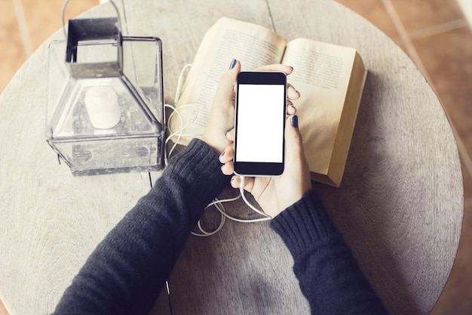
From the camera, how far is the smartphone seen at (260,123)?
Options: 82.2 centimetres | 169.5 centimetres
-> 82.2 centimetres
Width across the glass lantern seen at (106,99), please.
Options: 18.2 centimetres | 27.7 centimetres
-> 18.2 centimetres
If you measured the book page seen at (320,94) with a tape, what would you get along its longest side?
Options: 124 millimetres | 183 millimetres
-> 183 millimetres
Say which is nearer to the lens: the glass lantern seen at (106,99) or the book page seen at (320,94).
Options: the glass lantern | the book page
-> the glass lantern
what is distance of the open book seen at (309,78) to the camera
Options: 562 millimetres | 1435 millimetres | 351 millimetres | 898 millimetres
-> 898 millimetres
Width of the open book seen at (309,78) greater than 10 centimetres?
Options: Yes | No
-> Yes
